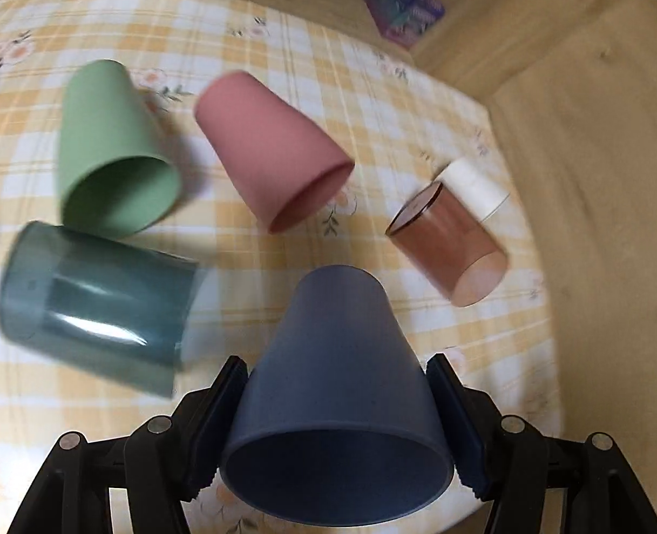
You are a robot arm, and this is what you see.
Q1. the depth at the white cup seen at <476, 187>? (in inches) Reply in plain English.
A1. Relative to the camera, the white cup seen at <476, 187> sits at a depth of 11.9 in.

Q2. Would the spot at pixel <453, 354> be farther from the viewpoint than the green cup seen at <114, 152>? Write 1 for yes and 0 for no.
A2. 1

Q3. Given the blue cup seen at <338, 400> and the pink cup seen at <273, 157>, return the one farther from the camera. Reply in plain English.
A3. In this photo, of the blue cup seen at <338, 400> and the pink cup seen at <273, 157>, the more distant one is the pink cup.

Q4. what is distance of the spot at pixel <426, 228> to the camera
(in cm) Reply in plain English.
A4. Seen from the camera, the spot at pixel <426, 228> lies at a depth of 24.4 cm.

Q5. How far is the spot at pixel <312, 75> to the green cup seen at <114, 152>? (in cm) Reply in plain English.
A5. The green cup seen at <114, 152> lies at a distance from the spot at pixel <312, 75> of about 25.6 cm.

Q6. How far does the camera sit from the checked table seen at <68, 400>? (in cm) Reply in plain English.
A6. Along the camera's viewing axis, the checked table seen at <68, 400> is 13.0 cm out.

